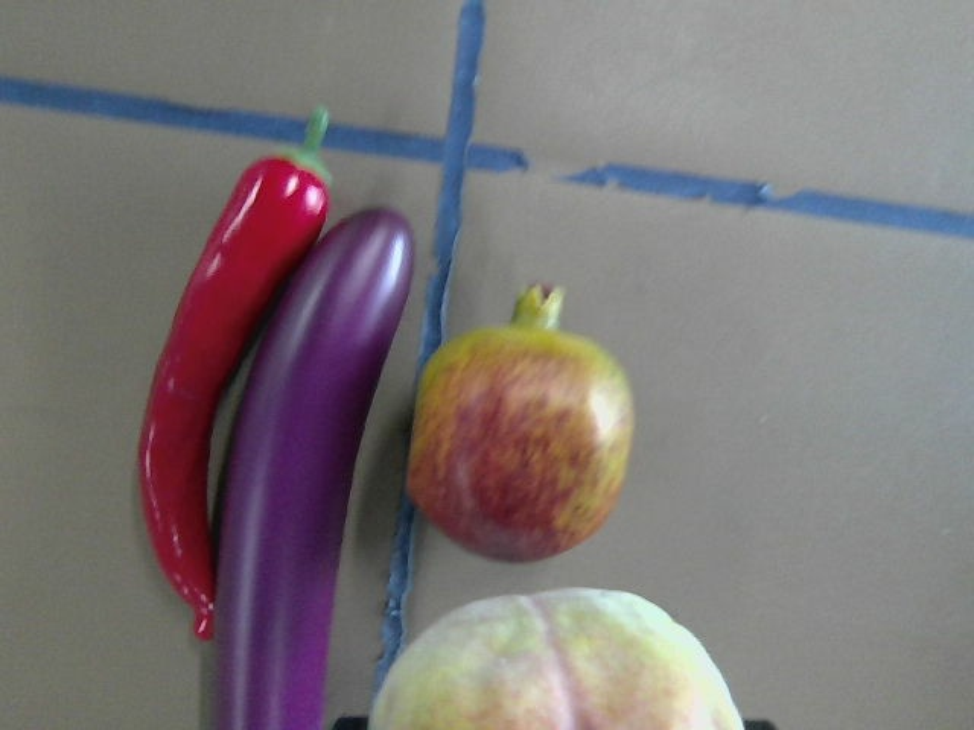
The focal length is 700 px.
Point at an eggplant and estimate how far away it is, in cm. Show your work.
Location: (323, 349)
Edges: (230, 454), (351, 478)
Span in pixels = sqrt((351 - 230)^2 + (478 - 454)^2) = 123 px
Actual span ≈ 4.4 cm
Distance = focal length * actual span / span in pixels = 700 * 4.4 / 123 = 25.0 cm
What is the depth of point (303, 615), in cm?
25.6
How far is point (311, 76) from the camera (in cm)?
29.2
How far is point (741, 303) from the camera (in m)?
0.301
